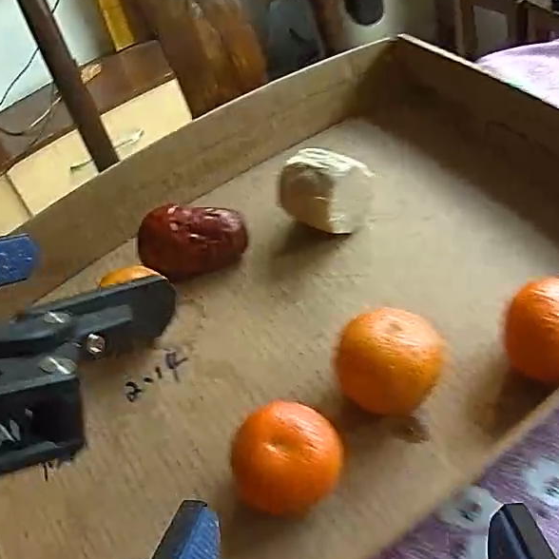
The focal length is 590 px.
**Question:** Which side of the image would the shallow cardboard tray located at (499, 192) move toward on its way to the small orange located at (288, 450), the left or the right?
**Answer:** Left

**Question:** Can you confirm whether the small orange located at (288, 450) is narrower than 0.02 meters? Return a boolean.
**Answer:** False

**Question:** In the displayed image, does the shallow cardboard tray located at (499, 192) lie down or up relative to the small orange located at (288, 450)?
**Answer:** Up

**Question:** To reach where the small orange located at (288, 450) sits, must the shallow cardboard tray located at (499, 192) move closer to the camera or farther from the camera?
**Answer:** Closer

